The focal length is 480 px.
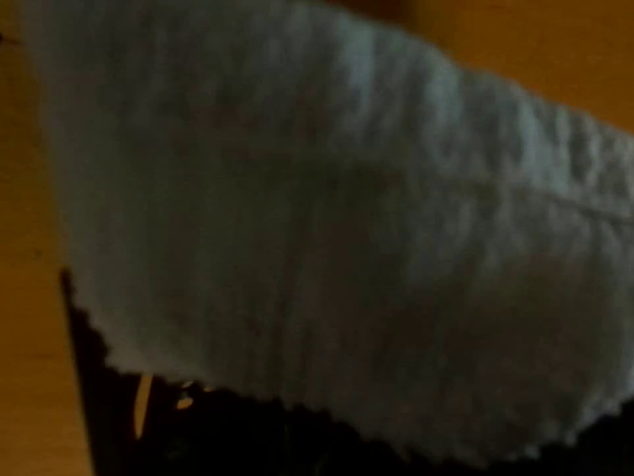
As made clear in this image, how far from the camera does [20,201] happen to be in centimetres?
19.3

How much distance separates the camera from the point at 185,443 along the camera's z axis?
0.086m

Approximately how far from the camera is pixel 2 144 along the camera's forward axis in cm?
18.9

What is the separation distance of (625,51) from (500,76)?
71 mm

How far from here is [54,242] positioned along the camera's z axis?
19.9 cm

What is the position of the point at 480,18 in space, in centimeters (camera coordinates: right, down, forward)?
(7.6, -10.2, 22.5)

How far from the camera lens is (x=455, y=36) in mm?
224

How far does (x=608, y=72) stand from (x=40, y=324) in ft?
0.958

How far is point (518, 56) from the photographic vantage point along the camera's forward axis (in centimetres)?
23.3

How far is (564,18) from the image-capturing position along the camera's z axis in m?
0.235

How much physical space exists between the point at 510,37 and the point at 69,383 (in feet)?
0.835

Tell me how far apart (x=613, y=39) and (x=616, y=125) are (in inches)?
1.66

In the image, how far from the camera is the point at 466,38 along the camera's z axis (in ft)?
0.740

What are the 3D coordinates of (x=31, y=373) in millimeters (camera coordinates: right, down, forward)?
(-120, 57, 204)

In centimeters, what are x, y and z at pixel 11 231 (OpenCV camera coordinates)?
(-12.2, -0.2, 19.4)

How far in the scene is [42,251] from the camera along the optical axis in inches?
7.80

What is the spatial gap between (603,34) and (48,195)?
268 millimetres

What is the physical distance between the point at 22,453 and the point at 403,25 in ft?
0.824
